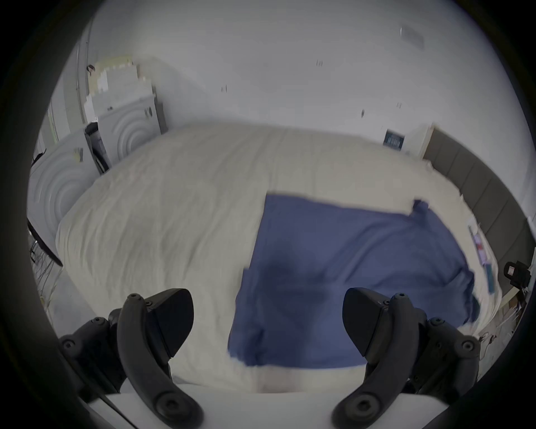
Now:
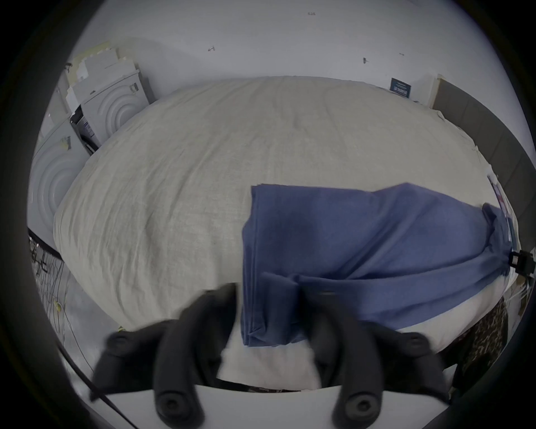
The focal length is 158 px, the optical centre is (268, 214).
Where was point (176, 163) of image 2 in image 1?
[186, 228]
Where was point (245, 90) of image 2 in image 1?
[247, 150]
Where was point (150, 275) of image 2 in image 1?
hidden
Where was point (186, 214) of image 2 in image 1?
[196, 277]
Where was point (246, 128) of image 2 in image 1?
[242, 204]
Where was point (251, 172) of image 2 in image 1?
[242, 252]
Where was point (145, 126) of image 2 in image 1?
[156, 168]
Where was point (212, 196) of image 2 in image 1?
[214, 267]
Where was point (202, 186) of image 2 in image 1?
[207, 257]
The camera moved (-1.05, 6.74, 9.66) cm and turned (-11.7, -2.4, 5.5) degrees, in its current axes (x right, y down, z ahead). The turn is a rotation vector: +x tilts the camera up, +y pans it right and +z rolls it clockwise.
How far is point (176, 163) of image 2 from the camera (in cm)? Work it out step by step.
Match in image 1: (186, 228)
Lens distortion: too large to triangulate
Estimated depth ≈ 22.8 cm
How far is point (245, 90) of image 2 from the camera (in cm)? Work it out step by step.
Match in image 1: (247, 150)
Lens distortion: too large to triangulate
Estimated depth ≈ 43.6 cm
